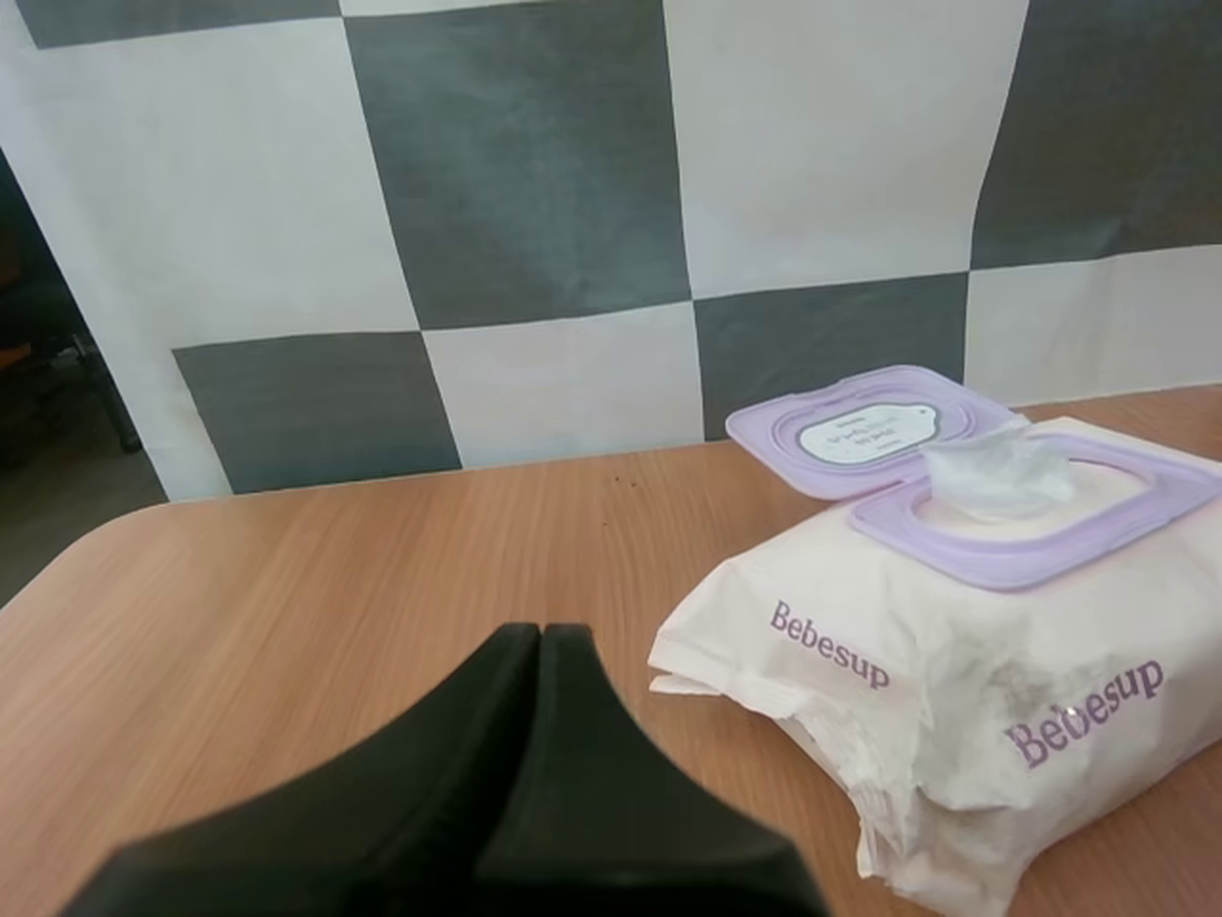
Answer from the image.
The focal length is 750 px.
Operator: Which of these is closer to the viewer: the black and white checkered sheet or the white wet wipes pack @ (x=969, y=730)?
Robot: the white wet wipes pack
